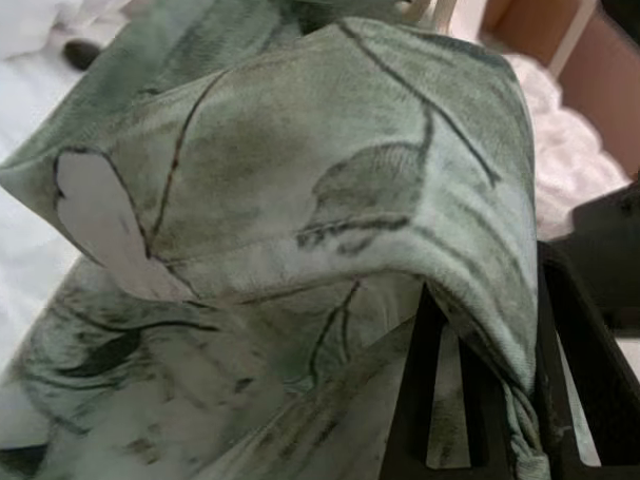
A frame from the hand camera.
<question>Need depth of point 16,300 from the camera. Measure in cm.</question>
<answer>61.3cm.</answer>
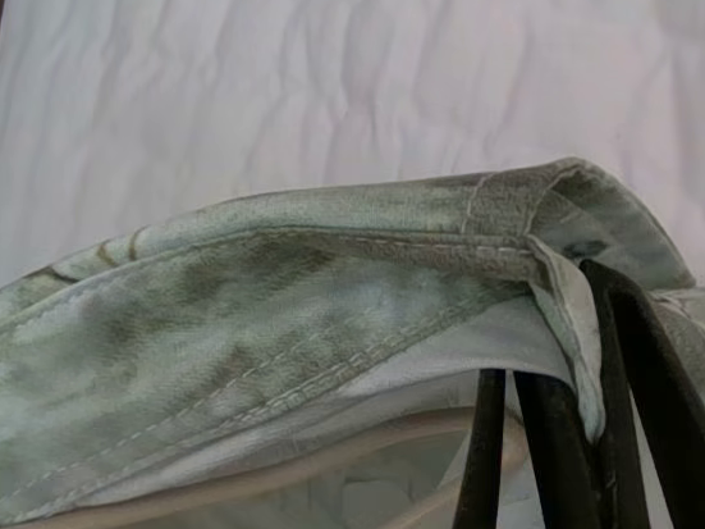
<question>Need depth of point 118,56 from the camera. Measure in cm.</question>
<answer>64.5cm.</answer>
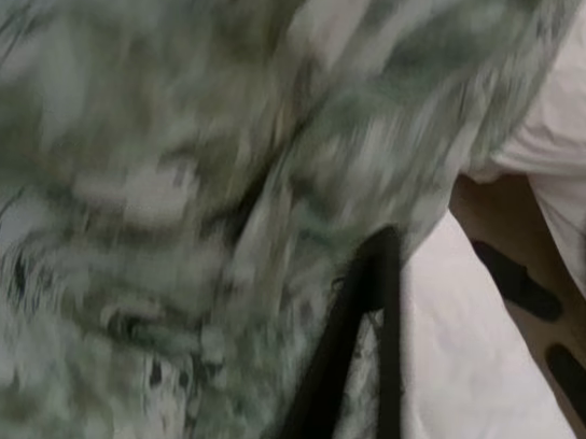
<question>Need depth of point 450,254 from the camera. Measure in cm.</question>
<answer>79.9cm.</answer>
